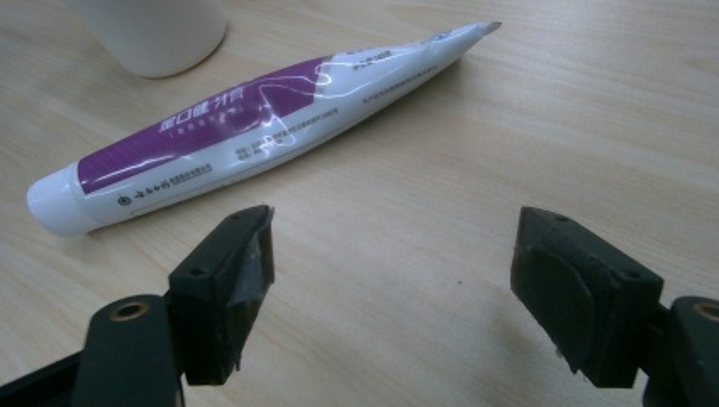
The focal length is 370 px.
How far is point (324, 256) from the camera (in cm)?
13.9
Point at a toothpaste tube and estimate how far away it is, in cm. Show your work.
Pixel: (255, 124)
Edges: (39, 220), (492, 22)
Span in the image = sqrt((492 - 39)^2 + (220 - 22)^2) = 494 px
Real span ≈ 19.6 cm
Depth = focal length * real span / span in the image = 370 * 19.6 / 494 = 14.7 cm
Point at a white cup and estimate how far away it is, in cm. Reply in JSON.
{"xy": [160, 34], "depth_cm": 19.4}
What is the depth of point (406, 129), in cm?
16.3
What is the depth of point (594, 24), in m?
0.175
